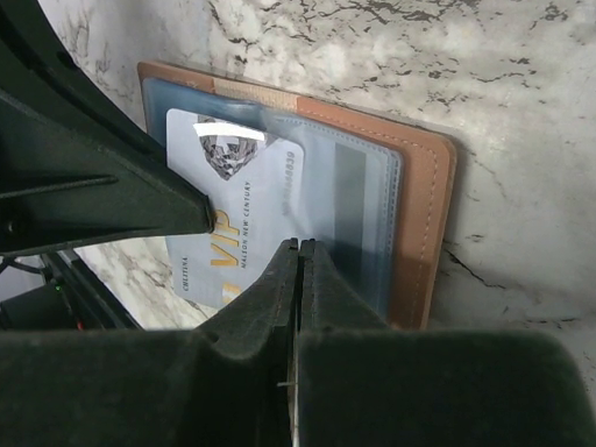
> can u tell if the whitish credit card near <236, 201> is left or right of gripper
left
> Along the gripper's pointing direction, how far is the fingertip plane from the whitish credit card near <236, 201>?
22 millimeters
